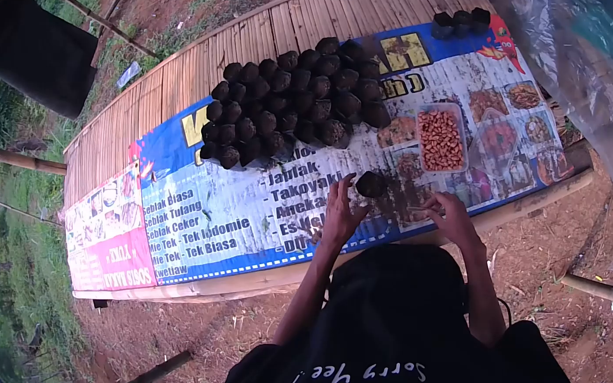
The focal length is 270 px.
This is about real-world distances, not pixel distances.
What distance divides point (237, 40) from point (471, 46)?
75.9cm

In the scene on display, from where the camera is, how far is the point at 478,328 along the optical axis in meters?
0.359

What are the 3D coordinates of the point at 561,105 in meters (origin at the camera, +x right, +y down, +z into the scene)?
(1.013, -0.346, 0.675)

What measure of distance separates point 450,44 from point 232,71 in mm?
640

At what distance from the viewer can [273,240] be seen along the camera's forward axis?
27.84 inches

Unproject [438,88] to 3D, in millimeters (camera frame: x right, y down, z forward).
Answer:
(336, -272, 602)

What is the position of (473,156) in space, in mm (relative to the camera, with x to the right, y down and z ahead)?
(410, -84, 568)

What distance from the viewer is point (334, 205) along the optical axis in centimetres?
55.0

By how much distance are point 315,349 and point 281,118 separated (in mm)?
534

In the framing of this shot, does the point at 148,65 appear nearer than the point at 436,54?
No

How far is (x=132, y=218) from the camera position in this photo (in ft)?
2.939

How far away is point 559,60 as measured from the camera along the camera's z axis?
565 mm

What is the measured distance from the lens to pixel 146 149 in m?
0.897

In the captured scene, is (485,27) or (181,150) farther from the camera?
(181,150)

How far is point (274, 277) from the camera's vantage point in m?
0.708

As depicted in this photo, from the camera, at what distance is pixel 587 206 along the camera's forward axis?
3.189 ft

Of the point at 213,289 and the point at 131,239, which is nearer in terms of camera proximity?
the point at 213,289

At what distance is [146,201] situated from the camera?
0.863 metres

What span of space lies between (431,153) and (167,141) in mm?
848

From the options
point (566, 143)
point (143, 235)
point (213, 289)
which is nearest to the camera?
point (213, 289)

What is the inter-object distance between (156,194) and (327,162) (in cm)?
62.3

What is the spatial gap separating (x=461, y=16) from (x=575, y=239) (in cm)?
151.5

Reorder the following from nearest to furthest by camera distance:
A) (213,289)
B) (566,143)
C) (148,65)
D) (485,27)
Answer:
(485,27)
(213,289)
(566,143)
(148,65)
